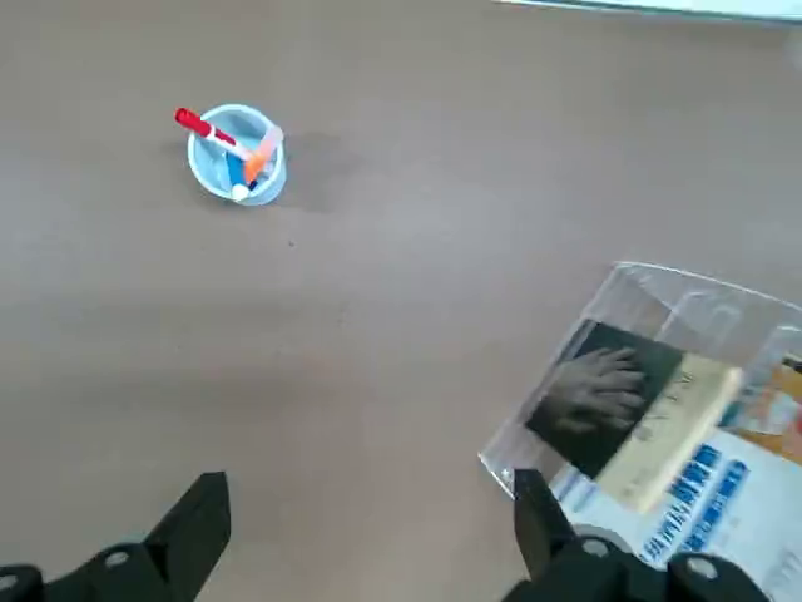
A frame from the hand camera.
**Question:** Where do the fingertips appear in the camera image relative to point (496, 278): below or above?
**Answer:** below

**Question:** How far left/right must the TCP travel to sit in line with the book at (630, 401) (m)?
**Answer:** 0.247 m to the right

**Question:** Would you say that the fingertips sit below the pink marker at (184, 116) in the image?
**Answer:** yes

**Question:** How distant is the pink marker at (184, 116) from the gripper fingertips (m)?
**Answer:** 0.402 m

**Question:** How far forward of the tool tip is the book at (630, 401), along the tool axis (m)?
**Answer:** 0.344 m

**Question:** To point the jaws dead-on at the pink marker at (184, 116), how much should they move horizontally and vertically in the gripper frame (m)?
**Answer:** 0.188 m to the left, 0.189 m up

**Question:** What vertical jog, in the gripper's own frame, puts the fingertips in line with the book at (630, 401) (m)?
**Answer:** 0.089 m down

